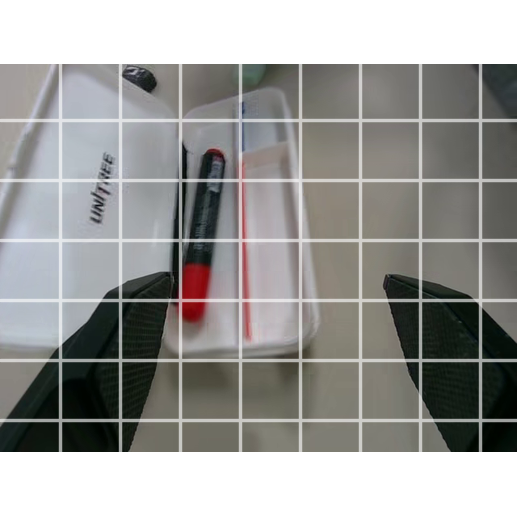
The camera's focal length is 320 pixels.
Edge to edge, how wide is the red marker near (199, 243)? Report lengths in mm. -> 14 mm.
